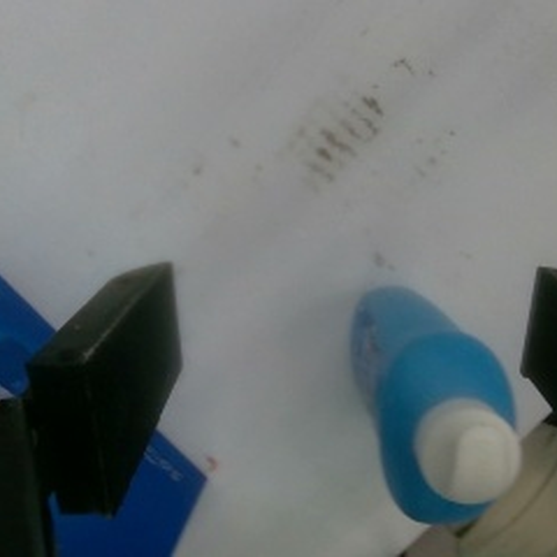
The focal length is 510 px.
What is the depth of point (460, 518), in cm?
19.1
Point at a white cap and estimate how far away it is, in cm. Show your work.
Pixel: (467, 444)
Endpoints: (431, 487), (500, 418)
Apparent size = √((500 − 431)² + (487 − 418)²) = 98 px
Physical size ≈ 3.1 cm
Distance = focal length × physical size ÷ apparent size = 510 × 3.1 ÷ 98 = 16.1 cm
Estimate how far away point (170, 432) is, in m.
0.361
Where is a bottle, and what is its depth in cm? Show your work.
Pixel: (432, 384)
Endpoints: (375, 419), (506, 379)
Apparent size = √((506 − 375)² + (419 − 379)²) = 137 px
Physical size ≈ 5.1 cm
Distance = focal length × physical size ÷ apparent size = 510 × 5.1 ÷ 137 = 19.0 cm
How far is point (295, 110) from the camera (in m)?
0.338
